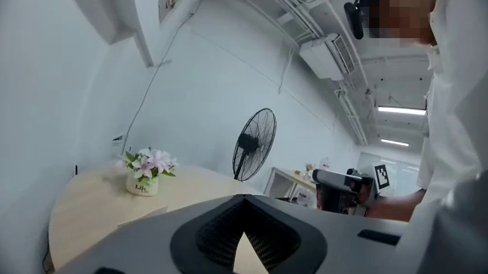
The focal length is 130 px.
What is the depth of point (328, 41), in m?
1.58
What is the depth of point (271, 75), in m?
2.05
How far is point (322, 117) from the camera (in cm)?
296.5
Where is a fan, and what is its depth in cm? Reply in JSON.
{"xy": [255, 139], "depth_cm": 131.8}
